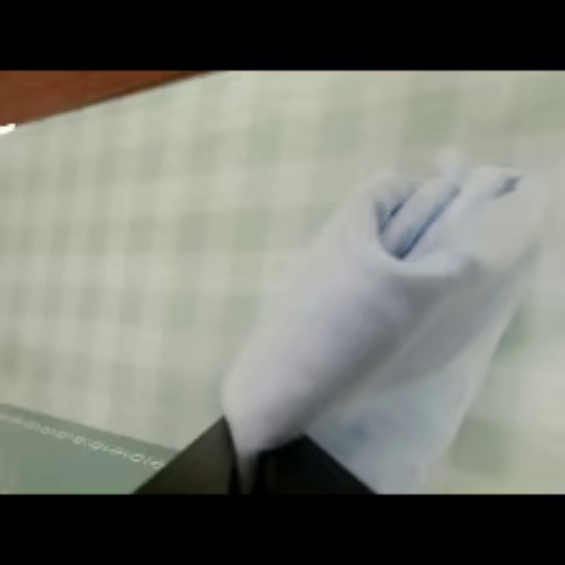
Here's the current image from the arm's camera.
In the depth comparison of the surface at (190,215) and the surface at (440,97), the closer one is the surface at (440,97).
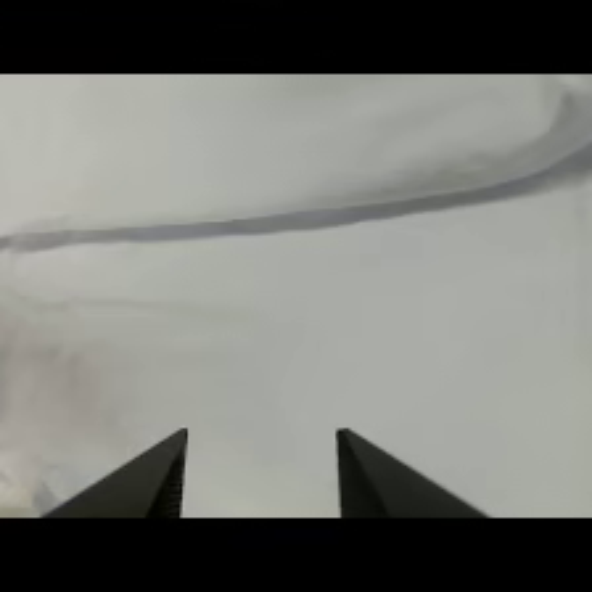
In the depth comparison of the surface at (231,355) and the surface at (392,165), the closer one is the surface at (392,165).
